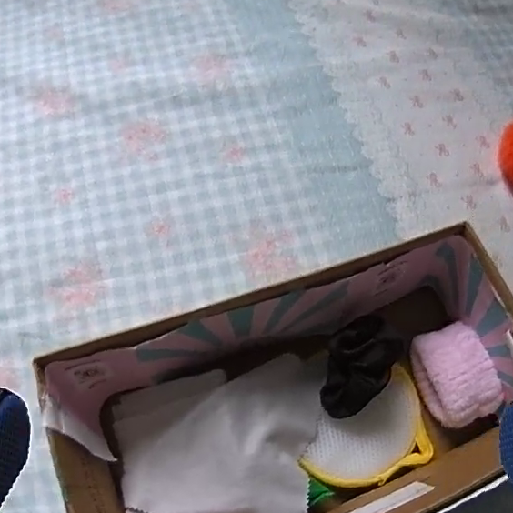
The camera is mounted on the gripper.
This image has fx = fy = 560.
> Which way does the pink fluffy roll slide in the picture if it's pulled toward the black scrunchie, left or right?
Left
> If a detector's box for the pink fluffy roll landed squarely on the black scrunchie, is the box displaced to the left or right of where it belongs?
Left
